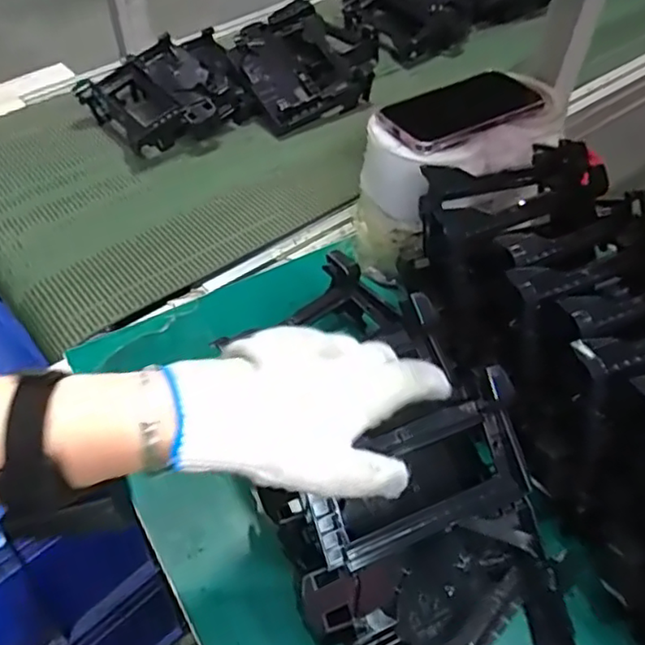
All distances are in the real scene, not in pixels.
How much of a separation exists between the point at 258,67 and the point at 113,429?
727 millimetres

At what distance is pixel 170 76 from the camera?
0.891 m

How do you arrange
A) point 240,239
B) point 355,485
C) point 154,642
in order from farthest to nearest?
1. point 154,642
2. point 240,239
3. point 355,485

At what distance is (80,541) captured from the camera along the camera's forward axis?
925 millimetres

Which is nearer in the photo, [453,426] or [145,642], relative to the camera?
[453,426]

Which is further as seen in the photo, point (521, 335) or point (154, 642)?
point (154, 642)

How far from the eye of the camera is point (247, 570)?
47.4 centimetres

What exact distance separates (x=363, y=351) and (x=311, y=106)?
1.926ft

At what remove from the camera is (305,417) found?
0.340 m

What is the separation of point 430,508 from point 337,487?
122 mm

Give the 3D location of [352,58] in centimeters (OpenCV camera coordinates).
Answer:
(4.7, -41.9, 97.9)

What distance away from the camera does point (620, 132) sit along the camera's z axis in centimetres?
223.0

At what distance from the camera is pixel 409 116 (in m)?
0.608

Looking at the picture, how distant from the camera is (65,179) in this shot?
2.763 ft

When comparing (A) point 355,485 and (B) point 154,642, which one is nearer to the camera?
(A) point 355,485

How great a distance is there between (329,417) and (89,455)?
0.419 feet

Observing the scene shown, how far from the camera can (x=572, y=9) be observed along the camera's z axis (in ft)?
2.050

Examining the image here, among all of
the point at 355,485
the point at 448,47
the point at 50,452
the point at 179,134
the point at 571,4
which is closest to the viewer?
the point at 50,452

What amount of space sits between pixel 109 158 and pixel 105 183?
62mm

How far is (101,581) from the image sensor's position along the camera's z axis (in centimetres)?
92.5

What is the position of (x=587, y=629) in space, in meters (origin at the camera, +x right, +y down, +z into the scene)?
(0.192, 0.223, 0.446)

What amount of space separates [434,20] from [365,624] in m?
0.955

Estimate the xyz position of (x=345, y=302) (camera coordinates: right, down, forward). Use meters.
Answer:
(0.023, -0.020, 0.607)
